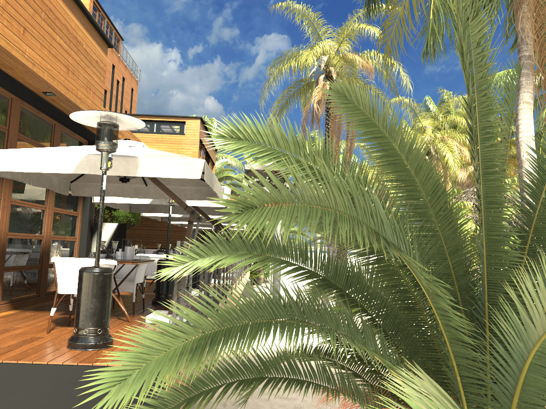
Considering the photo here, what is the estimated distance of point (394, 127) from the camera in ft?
13.2

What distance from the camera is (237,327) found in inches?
104

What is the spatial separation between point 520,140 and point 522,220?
7504 mm

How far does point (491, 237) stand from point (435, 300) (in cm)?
57

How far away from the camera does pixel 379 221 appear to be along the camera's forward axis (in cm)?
263

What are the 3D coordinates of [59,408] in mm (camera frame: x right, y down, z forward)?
(-1665, 1665, 3687)

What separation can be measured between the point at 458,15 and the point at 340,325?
2.26m

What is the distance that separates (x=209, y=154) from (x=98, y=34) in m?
18.2

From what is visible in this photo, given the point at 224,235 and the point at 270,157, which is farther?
the point at 224,235

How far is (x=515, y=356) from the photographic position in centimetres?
265

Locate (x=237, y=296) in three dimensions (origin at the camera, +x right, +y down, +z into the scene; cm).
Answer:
(-21, 59, 277)

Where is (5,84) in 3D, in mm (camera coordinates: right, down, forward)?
(-3296, -1364, 5827)

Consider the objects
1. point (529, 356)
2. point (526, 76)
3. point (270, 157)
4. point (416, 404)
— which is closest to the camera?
point (416, 404)

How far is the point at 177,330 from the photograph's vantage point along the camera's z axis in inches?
100

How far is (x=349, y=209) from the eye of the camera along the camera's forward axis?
2.47m

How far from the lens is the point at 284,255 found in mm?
3862

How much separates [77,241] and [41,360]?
16.8 feet

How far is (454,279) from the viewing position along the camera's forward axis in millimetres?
3642

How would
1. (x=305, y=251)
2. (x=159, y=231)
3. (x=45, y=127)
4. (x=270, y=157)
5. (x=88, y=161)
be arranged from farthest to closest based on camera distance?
1. (x=159, y=231)
2. (x=45, y=127)
3. (x=88, y=161)
4. (x=305, y=251)
5. (x=270, y=157)

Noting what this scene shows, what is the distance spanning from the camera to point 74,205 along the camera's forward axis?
841cm

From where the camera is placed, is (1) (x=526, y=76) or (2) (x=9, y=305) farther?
(1) (x=526, y=76)

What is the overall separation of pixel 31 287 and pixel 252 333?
5.59 m
